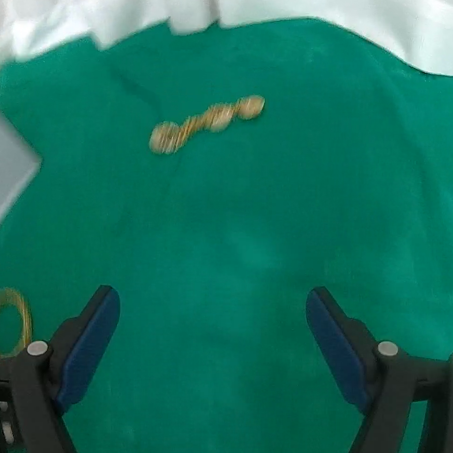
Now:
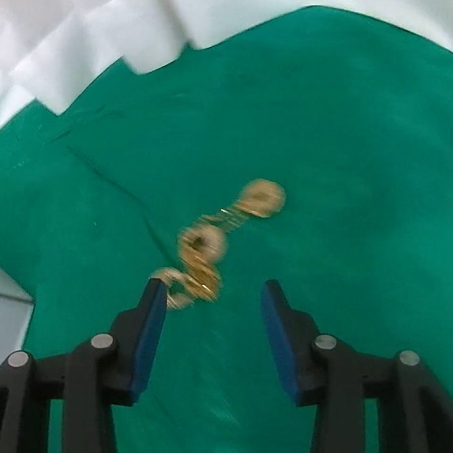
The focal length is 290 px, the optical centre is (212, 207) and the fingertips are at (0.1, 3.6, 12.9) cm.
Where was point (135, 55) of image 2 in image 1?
[178, 17]
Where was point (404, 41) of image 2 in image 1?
[370, 49]
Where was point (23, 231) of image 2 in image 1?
[49, 114]
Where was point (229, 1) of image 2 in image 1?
out of view
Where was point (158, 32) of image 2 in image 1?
[200, 4]
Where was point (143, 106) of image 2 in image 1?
[174, 51]
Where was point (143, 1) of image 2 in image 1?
out of view
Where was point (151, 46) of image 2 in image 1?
[191, 12]
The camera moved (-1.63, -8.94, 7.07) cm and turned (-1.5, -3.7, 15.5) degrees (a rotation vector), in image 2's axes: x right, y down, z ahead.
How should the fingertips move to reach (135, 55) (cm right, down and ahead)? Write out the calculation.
Match in image 1: (178, 17)
Lens distortion: too large to triangulate
Depth by eye ≈ 24.4 cm
Right of the camera ≈ -7.5 cm
Down from the camera ≈ -14.6 cm
From the fingertips = (right, down, depth) - fingertips = (-7.5, -14.6, 24.4) - (0.1, 3.6, 12.9) = (-7.6, -18.2, 11.5) cm
Would the fingertips close on that exact spot? no
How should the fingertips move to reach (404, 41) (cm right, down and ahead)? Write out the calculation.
Match in image 1: (370, 49)
Lens distortion: too large to triangulate
Depth by eye ≈ 13.8 cm
Right of the camera ≈ 12.9 cm
Down from the camera ≈ -11.1 cm
From the fingertips = (right, down, depth) - fingertips = (12.9, -11.1, 13.8) - (0.1, 3.6, 12.9) = (12.8, -14.7, 0.9) cm
Would the fingertips close on that exact spot? no
